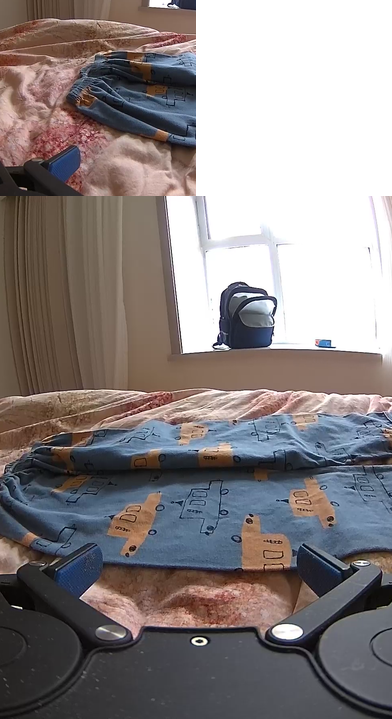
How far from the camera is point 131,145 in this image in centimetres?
23.6

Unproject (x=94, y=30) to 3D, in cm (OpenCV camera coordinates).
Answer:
(-1.8, -21.4, 61.8)

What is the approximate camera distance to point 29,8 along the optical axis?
6.912ft

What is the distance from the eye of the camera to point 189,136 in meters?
0.24

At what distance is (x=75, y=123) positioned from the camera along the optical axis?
0.964 feet

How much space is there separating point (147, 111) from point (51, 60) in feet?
1.07

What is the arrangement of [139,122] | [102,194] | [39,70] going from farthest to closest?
[39,70] → [139,122] → [102,194]

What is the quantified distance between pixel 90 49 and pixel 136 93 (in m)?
0.27

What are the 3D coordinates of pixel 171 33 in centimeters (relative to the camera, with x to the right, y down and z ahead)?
(24.0, -22.0, 62.4)

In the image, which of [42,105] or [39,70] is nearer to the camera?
[42,105]

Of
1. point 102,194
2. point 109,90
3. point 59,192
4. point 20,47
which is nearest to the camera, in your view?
point 59,192

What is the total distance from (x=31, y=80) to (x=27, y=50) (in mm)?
201

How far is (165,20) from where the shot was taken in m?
1.66

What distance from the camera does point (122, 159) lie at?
220 mm

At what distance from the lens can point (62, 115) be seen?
11.94 inches

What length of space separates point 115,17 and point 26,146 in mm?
1814

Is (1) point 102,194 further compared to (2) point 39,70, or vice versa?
(2) point 39,70

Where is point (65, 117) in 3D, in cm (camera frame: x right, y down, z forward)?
(-5.0, 2.9, 29.9)

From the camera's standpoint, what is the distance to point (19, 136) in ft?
0.87

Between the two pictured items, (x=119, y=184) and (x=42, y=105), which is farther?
(x=42, y=105)

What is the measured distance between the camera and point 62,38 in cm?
61.4

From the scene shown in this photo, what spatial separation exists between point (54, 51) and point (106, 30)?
0.18 metres

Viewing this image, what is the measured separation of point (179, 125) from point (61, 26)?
527 millimetres
